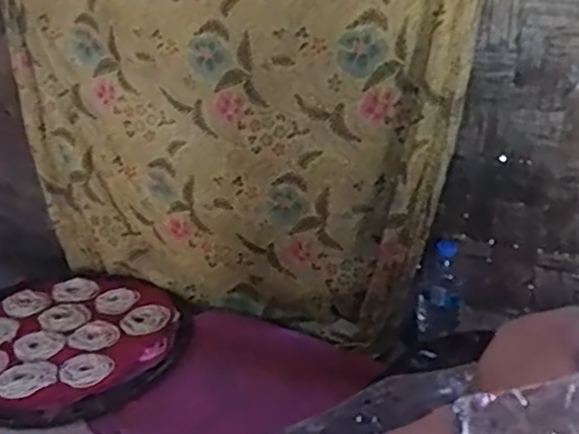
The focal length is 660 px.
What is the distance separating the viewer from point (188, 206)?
45.15 inches

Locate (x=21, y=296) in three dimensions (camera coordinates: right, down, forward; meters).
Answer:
(-0.492, 0.146, 1.182)

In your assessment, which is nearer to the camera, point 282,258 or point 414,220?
point 414,220

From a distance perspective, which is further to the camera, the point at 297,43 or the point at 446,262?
the point at 446,262

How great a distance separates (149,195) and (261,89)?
0.314 metres

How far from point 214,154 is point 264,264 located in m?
0.207

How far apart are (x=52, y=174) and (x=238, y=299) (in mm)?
484

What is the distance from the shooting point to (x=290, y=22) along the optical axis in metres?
0.936

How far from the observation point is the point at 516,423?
0.280m

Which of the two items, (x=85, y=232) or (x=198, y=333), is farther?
(x=85, y=232)

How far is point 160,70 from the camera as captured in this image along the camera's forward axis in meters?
1.072

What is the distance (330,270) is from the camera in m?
1.088

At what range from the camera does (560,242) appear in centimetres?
105.9

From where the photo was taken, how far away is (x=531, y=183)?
104.0 centimetres

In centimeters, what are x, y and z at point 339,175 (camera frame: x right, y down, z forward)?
(7.4, -6.2, 102.0)

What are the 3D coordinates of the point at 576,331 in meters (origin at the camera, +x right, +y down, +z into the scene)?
(0.158, 0.063, 0.384)

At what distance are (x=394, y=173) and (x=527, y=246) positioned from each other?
0.805 feet

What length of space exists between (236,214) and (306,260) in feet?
0.458

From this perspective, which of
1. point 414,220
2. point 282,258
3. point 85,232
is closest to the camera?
point 414,220

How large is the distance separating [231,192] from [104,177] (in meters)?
0.283

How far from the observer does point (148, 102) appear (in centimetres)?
111.4

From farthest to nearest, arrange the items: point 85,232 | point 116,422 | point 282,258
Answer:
point 85,232 → point 282,258 → point 116,422

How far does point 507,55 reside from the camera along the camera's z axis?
3.160ft
